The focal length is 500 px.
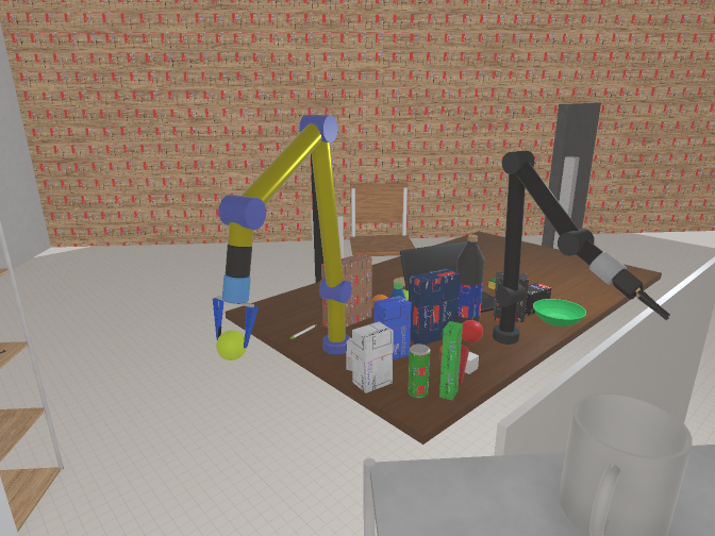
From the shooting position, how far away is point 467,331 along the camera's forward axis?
1.539 metres

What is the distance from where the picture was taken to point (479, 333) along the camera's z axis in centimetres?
153.8

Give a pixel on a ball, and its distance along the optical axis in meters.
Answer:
(231, 345), 1.079 meters

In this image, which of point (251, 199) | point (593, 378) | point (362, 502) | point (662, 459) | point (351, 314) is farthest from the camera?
point (362, 502)

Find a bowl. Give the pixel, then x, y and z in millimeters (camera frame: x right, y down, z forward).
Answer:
(559, 312), at (713, 157, 1752)

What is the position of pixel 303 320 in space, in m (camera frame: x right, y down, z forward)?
(-0.187, 0.184, 1.730)

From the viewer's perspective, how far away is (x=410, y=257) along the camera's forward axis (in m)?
1.891

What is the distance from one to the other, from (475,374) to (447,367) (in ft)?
0.589

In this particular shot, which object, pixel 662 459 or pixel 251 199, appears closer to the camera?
pixel 662 459

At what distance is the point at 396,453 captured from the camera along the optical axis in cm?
214.7

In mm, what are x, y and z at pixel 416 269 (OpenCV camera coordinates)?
(226, 7, 1898)

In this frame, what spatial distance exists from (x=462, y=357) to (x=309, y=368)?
1.485 feet

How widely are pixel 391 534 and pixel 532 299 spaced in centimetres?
143.7

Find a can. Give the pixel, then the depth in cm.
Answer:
[418,370], 125.7 cm

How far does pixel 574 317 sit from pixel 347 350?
2.745 feet

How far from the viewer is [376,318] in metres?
1.455

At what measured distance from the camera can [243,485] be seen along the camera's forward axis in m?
1.980

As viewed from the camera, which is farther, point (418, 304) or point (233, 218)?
point (418, 304)

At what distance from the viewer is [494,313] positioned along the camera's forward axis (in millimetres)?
1736

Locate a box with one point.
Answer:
(396,320)

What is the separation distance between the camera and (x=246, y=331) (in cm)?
108.6
